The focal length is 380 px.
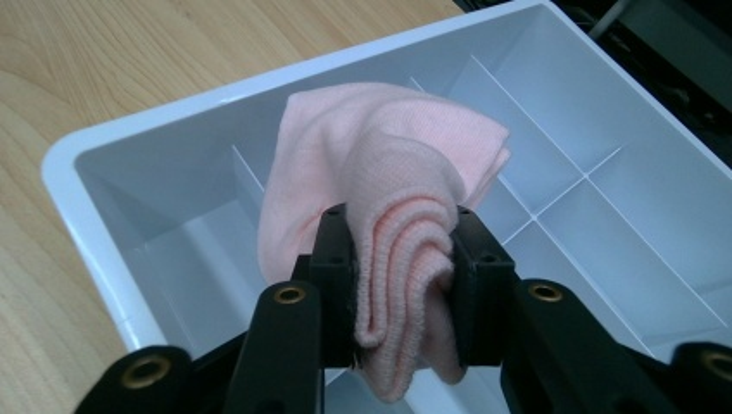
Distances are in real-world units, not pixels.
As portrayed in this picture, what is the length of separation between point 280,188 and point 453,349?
69mm

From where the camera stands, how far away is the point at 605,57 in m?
0.250

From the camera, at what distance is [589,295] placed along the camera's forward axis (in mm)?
200

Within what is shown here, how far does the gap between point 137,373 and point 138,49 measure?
0.864 ft

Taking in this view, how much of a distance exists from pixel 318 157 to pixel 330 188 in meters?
0.010

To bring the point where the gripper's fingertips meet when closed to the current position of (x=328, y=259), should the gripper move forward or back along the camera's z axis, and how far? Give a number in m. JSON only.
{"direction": "back", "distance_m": 0.038}

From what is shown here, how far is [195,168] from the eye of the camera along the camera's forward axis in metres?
0.171

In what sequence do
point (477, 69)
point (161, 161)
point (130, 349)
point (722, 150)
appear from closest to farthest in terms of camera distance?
1. point (130, 349)
2. point (161, 161)
3. point (477, 69)
4. point (722, 150)

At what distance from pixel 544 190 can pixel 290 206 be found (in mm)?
203

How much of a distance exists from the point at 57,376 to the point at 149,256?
0.061 metres

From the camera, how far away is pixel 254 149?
0.188 metres

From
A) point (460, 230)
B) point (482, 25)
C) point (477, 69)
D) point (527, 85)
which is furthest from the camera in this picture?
point (527, 85)

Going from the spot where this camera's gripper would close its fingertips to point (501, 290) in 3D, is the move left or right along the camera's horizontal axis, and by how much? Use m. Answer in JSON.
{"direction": "right", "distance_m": 0.017}

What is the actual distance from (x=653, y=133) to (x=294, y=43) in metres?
0.261

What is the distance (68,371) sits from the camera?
0.537 feet

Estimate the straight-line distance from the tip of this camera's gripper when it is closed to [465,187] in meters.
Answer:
0.025

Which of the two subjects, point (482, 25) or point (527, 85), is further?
point (527, 85)

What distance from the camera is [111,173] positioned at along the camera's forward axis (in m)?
0.142

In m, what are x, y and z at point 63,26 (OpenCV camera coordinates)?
(-0.196, -0.117, 0.242)

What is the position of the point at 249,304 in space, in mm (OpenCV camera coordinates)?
(-60, 50, 193)

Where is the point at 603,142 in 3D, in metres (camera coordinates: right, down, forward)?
(0.170, -0.046, 0.266)

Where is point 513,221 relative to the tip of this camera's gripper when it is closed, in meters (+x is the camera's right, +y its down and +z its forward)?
(0.077, 0.002, 0.104)

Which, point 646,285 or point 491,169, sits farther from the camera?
point 646,285

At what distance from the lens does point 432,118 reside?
0.102 metres

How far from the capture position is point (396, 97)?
0.111 meters

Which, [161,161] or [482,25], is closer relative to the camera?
[161,161]

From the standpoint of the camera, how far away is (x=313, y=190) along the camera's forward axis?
113 millimetres
